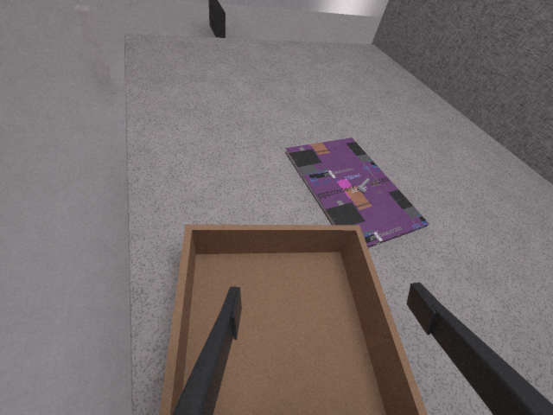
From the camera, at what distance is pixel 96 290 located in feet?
3.569

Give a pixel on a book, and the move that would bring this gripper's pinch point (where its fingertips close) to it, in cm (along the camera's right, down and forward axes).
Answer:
(340, 194), offset (8.0, -7.9, 27.9)

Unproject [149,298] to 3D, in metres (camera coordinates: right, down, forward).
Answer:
(-0.147, 0.106, 0.300)

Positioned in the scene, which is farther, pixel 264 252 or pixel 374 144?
pixel 374 144

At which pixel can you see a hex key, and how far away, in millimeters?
(363, 185), 455 millimeters

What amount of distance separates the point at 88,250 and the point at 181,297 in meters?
1.225

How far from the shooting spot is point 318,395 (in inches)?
10.44

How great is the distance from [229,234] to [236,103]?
38.7 centimetres

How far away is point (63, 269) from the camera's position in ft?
3.678

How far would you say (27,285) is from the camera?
3.475 ft

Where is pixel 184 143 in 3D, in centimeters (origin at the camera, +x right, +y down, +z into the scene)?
(-16.9, -11.7, 47.5)

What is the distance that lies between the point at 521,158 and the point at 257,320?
74.0 cm

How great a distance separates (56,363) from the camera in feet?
3.017

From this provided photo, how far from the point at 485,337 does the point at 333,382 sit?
0.718 ft

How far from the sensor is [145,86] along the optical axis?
572 mm

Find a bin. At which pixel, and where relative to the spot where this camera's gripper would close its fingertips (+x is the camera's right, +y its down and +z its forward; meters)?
(290, 322), offset (-0.014, 0.081, 0.141)

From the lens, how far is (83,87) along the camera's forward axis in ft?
6.409

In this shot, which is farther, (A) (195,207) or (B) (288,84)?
(B) (288,84)

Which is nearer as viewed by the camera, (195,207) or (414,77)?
(195,207)

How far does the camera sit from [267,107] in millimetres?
595
